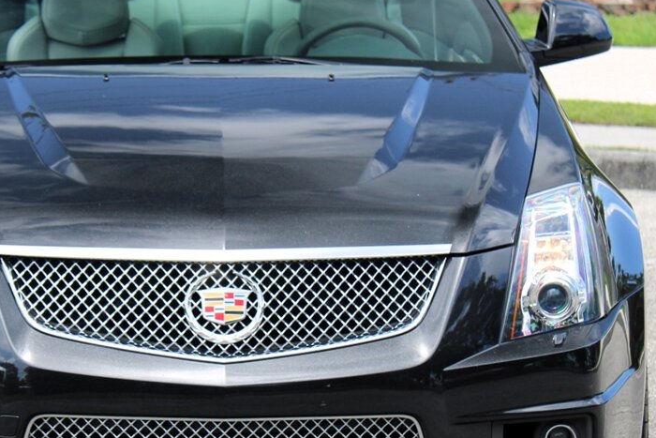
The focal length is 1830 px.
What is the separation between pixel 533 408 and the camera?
3.84 meters

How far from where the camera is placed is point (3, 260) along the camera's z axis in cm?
380

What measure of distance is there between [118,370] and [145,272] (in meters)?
0.22

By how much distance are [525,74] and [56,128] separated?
131cm

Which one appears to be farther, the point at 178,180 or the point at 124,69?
the point at 124,69

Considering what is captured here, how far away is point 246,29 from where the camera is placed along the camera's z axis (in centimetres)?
543

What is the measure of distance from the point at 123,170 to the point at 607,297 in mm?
1100

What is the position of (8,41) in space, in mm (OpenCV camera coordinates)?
(-910, -506, 5199)

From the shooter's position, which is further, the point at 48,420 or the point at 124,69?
the point at 124,69

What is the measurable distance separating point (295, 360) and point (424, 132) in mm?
793

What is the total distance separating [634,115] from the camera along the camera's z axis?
12.0m

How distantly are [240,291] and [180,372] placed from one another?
0.70 ft

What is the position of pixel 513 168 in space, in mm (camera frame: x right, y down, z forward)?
(415, -113, 4140)

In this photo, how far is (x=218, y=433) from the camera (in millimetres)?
3764

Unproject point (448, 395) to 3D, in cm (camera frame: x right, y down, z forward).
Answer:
(25, 36, 377)

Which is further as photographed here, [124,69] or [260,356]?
[124,69]

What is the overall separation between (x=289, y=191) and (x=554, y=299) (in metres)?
0.61

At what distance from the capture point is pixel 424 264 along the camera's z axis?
3.85 m

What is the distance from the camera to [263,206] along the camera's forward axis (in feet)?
12.7

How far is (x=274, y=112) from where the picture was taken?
14.5ft

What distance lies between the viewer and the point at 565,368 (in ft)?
12.7
